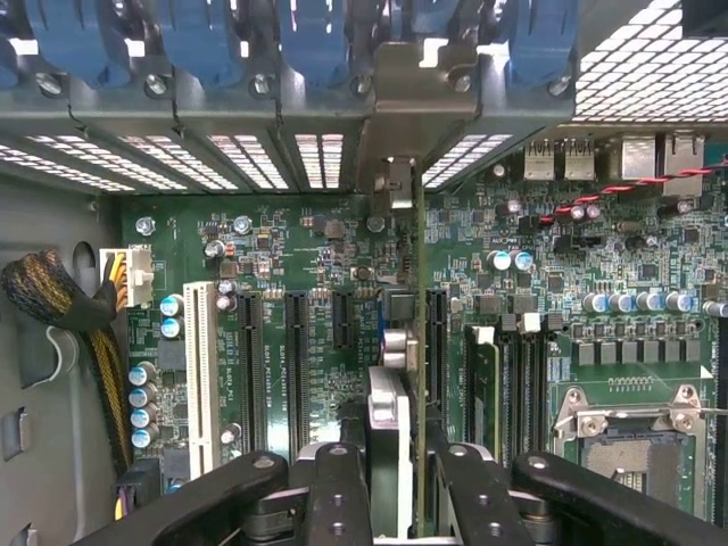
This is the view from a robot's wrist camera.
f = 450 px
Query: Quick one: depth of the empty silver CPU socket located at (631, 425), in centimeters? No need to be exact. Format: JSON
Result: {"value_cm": 21}
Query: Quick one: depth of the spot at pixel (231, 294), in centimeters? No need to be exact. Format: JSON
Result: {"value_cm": 19}
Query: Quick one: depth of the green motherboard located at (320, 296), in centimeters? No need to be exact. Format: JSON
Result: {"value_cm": 20}
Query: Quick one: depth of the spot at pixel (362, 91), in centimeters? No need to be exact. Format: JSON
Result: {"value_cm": 9}
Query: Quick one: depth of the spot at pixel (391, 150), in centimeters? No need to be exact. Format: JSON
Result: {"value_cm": 12}
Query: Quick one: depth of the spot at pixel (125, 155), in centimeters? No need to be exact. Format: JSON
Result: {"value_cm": 12}
